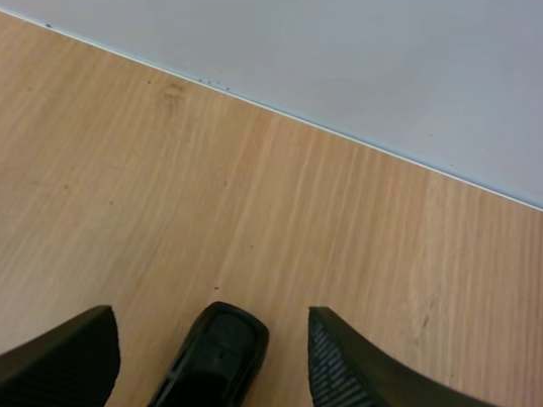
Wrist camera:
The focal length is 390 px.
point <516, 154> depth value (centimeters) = 18
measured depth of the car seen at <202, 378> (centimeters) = 12
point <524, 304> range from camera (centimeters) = 17
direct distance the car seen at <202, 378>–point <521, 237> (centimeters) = 16
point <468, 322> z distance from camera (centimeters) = 17
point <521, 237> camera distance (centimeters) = 19
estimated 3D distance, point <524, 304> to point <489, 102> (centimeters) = 9
